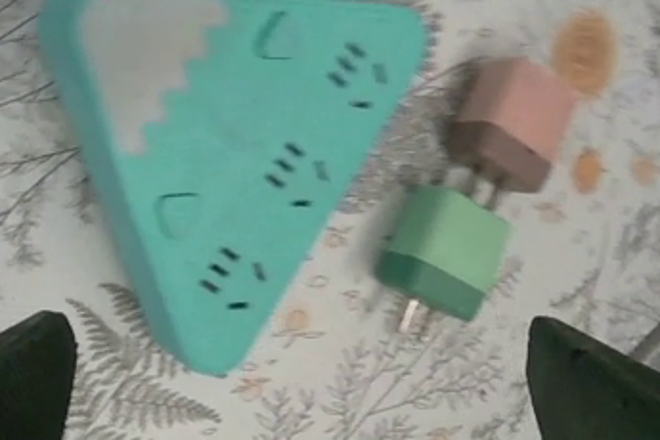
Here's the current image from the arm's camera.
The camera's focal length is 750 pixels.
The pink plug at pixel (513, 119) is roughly 1.8in across.
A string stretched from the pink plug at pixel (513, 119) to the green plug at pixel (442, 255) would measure 2.5in.
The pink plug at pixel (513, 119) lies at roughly 12.0in from the camera.
